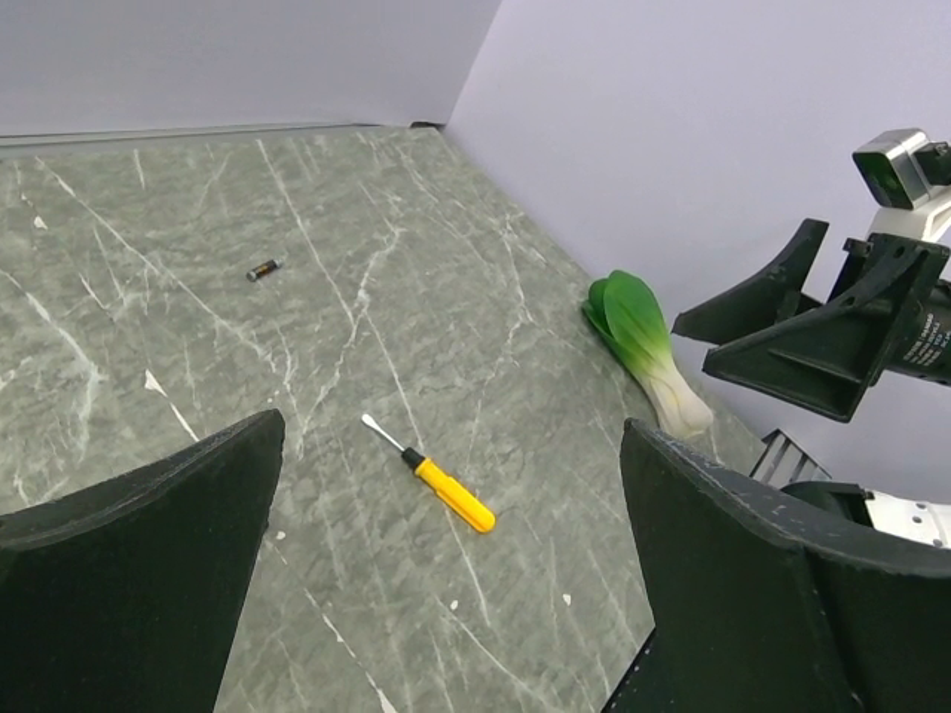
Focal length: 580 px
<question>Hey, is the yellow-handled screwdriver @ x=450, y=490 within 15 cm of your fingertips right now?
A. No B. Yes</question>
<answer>A</answer>
